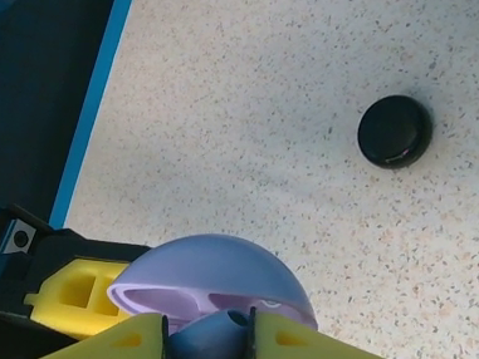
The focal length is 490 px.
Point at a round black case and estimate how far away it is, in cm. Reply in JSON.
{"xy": [396, 131], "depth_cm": 31.4}
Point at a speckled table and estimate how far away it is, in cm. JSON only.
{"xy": [324, 3], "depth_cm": 40.9}
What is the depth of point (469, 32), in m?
0.310
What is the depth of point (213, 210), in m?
0.460
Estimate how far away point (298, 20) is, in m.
0.428
